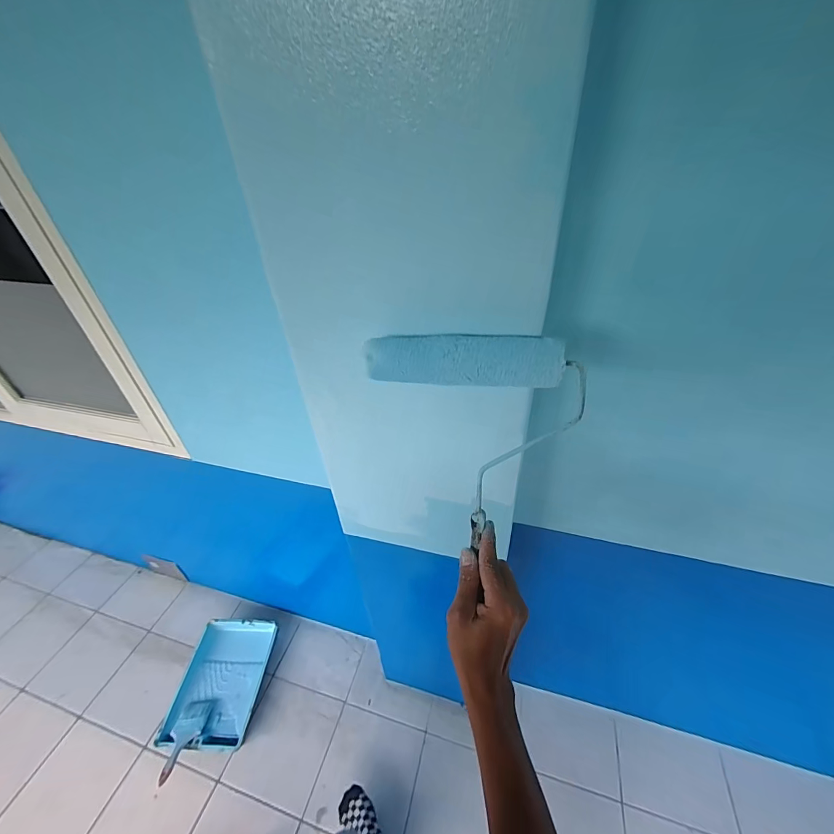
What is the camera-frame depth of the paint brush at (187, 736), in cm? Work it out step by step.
Edges: (209, 699), (157, 789)
Physical span across the view ≈ 33.7 cm
Span in the image = √((209 - 157)² + (789 - 699)²) = 104 px
Focal length ≈ 370 px
Depth = focal length × physical span / span in the image = 370 × 33.7 / 104 = 119.9 cm
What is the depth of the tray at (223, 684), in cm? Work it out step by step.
Edges: (240, 620), (195, 748)
Physical span across the view ≈ 49.9 cm
Span in the image = √((240 - 195)² + (748 - 620)²) = 136 px
Depth = focal length × physical span / span in the image = 370 × 49.9 / 136 = 135.8 cm
